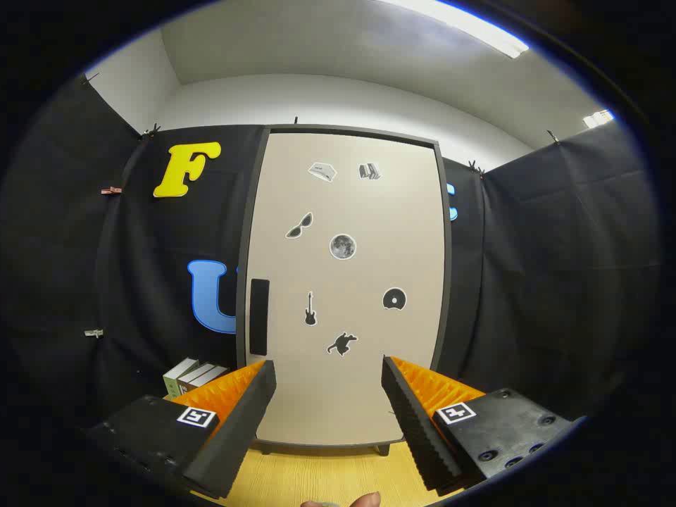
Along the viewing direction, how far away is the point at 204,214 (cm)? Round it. 82
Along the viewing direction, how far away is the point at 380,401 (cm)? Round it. 37
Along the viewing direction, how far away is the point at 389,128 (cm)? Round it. 118
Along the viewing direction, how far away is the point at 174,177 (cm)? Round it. 80
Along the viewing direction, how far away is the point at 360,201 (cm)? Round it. 42
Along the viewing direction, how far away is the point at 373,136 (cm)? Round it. 44
